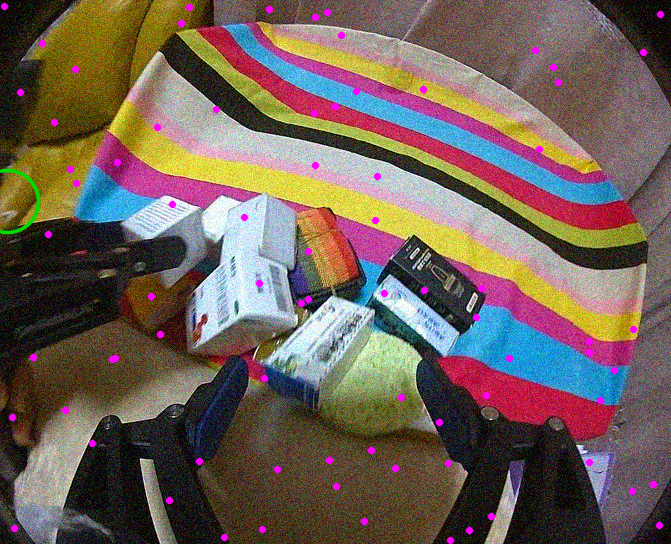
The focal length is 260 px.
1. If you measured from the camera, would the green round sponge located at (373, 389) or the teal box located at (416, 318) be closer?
The green round sponge.
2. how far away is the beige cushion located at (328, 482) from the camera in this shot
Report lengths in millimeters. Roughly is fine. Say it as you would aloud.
One hundred thirty-eight millimetres.
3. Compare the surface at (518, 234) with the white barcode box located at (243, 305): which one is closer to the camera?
The white barcode box located at (243, 305).
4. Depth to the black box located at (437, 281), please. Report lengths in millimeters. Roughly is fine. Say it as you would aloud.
One hundred eighty-five millimetres.
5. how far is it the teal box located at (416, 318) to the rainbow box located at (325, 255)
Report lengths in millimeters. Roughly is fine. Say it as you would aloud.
Seventy-nine millimetres.
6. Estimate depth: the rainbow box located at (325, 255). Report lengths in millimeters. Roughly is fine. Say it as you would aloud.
One hundred eighty-six millimetres.
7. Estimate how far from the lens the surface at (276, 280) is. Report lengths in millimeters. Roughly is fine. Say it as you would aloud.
One hundred forty-seven millimetres.
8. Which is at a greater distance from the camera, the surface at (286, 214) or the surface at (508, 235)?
The surface at (508, 235).
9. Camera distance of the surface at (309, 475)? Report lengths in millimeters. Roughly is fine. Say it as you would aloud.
One hundred thirty-nine millimetres.
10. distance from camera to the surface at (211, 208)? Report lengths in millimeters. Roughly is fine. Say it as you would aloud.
One hundred eighty-four millimetres.
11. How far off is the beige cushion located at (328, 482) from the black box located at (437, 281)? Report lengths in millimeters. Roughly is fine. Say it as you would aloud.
One hundred sixty-six millimetres.
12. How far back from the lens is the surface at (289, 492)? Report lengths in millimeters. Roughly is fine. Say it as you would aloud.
One hundred thirty-one millimetres.
